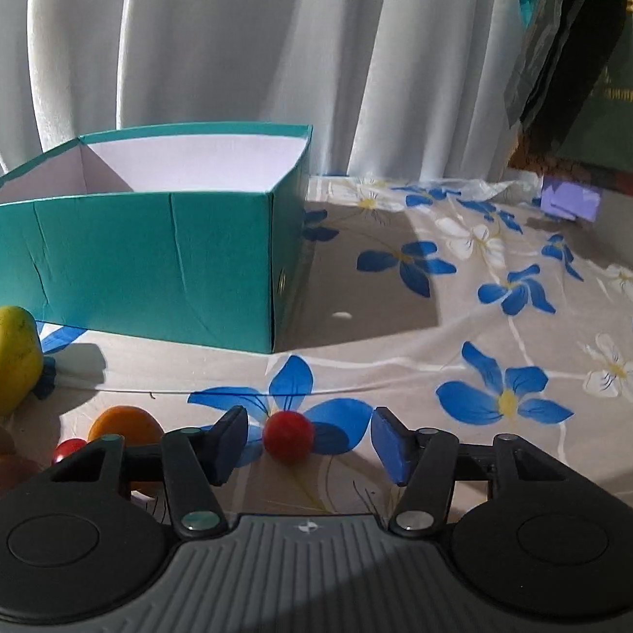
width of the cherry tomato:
2.7 centimeters
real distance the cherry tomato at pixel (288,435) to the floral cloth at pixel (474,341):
16.9 centimeters
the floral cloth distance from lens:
26.2 centimeters
